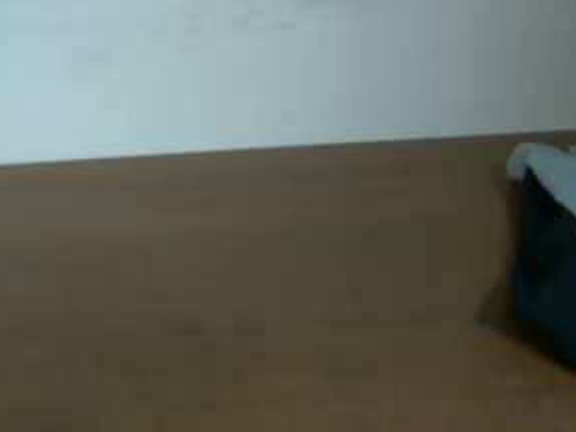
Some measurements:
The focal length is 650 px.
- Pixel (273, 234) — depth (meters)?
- Approx. 0.493 meters
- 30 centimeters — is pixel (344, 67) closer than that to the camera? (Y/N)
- N
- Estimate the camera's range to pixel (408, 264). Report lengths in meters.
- Approx. 0.460 meters
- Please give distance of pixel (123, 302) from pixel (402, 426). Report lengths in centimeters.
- Approx. 18.9 centimeters
